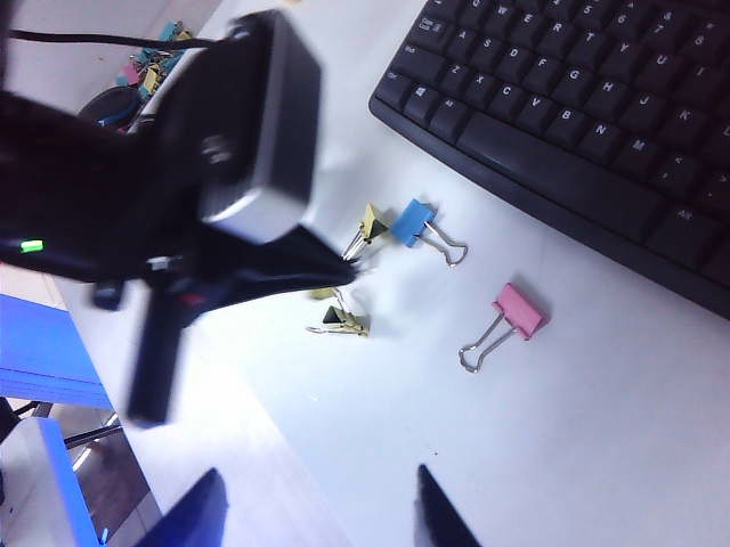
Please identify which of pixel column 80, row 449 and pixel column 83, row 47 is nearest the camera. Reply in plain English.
That would be pixel column 83, row 47.
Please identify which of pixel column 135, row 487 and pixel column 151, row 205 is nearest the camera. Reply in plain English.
That would be pixel column 151, row 205.
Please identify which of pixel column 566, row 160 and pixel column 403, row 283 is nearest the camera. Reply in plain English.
That would be pixel column 566, row 160.
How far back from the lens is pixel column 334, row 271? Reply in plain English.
Approximately 251 mm.
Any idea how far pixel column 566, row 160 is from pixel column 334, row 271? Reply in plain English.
My estimate is 124 mm.
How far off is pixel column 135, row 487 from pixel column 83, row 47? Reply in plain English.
The distance is about 1204 mm.
